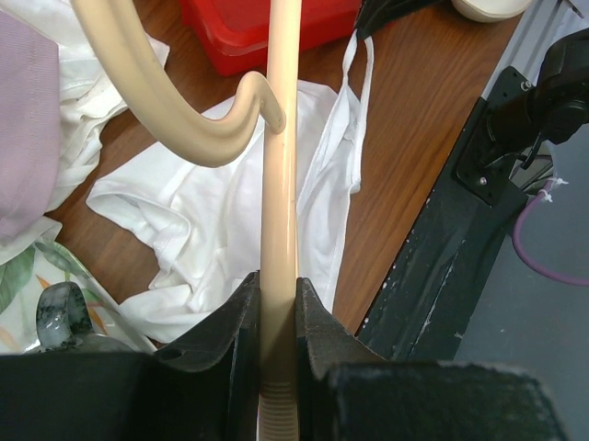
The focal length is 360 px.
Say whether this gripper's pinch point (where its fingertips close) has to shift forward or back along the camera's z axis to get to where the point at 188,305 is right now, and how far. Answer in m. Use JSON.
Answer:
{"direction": "forward", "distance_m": 0.129}

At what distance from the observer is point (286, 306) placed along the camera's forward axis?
117mm

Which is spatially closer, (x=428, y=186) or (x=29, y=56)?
(x=29, y=56)

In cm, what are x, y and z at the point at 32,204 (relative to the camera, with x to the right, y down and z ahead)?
(-17.6, -1.3, 23.3)

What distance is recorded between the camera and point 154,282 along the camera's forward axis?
299mm

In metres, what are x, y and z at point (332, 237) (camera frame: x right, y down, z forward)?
(0.031, 0.013, 0.341)

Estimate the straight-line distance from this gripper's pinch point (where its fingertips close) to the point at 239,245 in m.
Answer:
0.15

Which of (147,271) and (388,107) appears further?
(388,107)

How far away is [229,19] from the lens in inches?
14.30

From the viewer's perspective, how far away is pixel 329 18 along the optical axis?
0.32m

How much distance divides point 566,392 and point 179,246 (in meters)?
0.47

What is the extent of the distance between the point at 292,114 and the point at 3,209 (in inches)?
8.21

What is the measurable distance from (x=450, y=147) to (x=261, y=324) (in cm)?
39.8

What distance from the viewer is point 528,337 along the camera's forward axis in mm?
421

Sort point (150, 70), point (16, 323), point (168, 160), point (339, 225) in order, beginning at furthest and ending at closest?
point (339, 225) > point (168, 160) > point (16, 323) > point (150, 70)

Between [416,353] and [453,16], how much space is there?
1.427 feet

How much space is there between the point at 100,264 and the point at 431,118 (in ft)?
1.28

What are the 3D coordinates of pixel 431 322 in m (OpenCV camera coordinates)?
(0.141, 0.107, 0.384)

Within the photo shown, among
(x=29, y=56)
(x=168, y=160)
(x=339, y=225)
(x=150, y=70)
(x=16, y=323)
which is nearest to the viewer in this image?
(x=150, y=70)

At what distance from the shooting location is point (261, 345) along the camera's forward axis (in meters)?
0.12

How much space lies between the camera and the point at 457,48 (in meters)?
0.47

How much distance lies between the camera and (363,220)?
384 millimetres

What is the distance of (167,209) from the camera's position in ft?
0.98

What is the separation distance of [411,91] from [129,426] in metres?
0.46

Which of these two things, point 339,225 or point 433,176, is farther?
point 433,176

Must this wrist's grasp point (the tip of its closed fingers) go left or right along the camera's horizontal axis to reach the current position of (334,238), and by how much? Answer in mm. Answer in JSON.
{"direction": "right", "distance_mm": 41}

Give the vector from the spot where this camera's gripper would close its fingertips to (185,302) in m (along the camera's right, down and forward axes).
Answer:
(-0.082, 0.038, 0.132)
